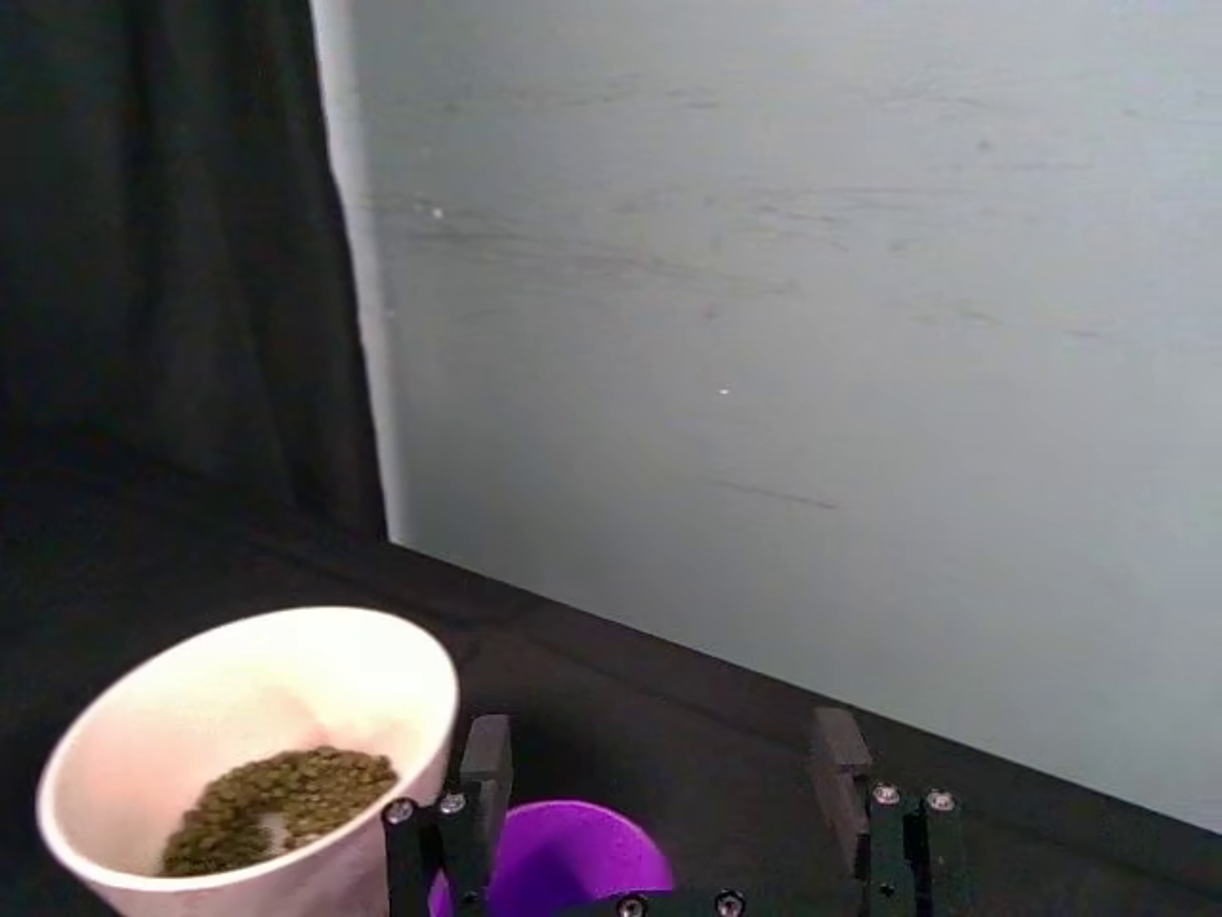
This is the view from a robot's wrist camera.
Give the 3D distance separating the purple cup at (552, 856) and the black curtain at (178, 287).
74.6 cm.

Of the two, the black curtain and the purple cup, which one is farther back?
The black curtain.

